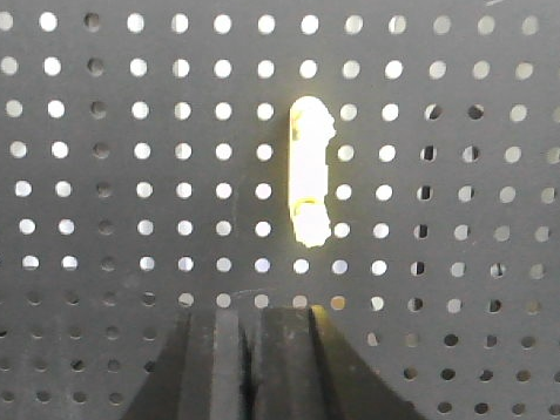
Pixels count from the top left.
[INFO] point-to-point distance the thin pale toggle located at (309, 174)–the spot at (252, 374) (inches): 5.0
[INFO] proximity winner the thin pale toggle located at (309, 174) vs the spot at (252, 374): spot at (252, 374)
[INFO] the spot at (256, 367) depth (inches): 3.7
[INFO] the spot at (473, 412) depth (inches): 10.5
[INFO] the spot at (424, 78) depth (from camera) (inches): 8.8
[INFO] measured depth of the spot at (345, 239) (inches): 9.5
